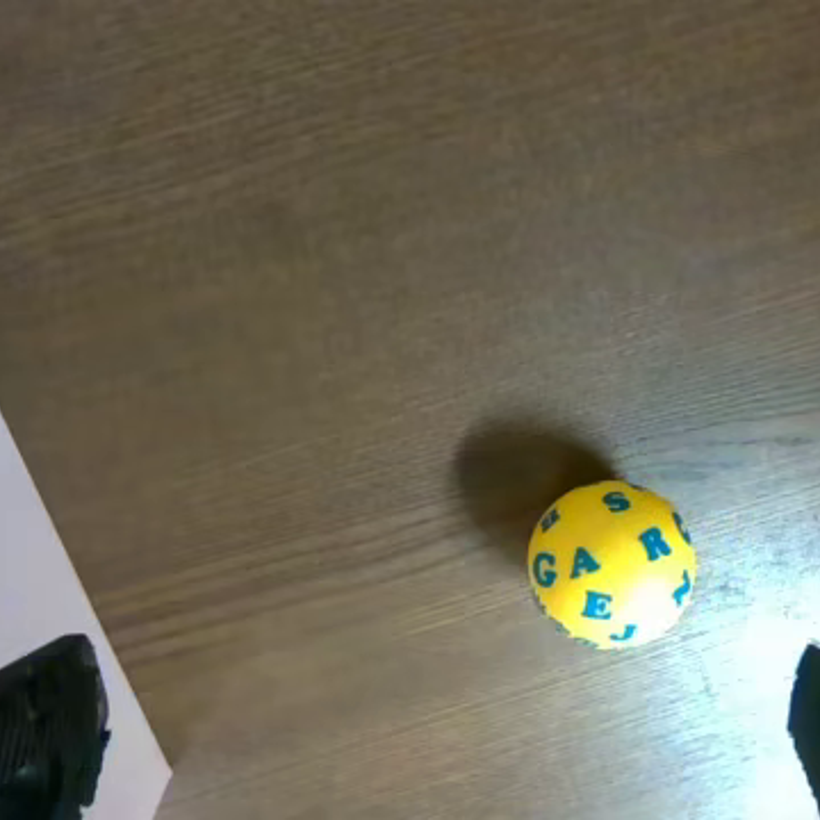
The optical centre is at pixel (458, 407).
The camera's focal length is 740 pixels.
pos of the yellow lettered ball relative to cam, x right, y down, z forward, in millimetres (56, 54, 266)
